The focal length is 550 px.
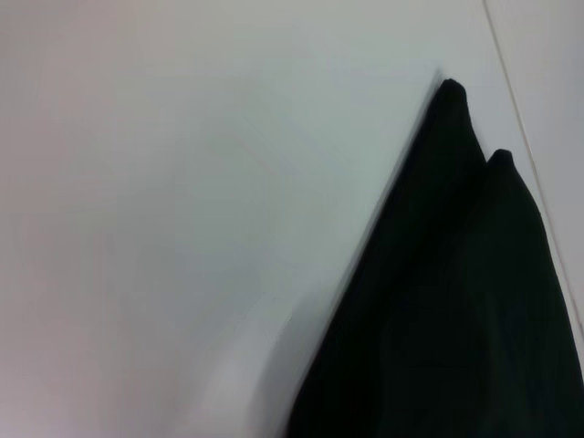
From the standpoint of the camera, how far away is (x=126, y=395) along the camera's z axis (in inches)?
5.33

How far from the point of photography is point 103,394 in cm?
13.1

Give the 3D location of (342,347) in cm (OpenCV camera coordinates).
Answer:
(2.0, 4.4, 19.8)

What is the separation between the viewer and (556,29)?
40.1cm

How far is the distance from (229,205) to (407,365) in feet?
0.32

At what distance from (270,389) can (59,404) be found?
2.75 inches

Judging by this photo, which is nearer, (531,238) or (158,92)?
(158,92)

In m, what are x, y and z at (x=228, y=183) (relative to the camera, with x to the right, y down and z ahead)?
(-0.017, -0.011, 0.161)

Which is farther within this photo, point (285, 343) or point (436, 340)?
point (436, 340)

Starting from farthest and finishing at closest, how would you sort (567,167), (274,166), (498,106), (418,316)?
1. (567,167)
2. (498,106)
3. (418,316)
4. (274,166)

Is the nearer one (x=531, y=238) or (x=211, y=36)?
(x=211, y=36)

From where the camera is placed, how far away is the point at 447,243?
0.785 ft

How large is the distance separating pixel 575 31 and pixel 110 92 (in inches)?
16.65

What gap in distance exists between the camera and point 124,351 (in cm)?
13.5

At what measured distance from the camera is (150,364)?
14.1 cm

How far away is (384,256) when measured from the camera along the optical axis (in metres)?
0.22

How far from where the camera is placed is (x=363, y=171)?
216mm

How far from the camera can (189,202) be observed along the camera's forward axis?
0.15 metres

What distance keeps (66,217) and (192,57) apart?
0.186ft

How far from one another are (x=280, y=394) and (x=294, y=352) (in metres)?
0.01

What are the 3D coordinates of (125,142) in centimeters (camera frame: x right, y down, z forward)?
(-3.9, -1.9, 13.5)

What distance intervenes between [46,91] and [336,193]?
109mm

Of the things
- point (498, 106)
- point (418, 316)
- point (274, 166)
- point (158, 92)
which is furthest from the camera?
point (498, 106)
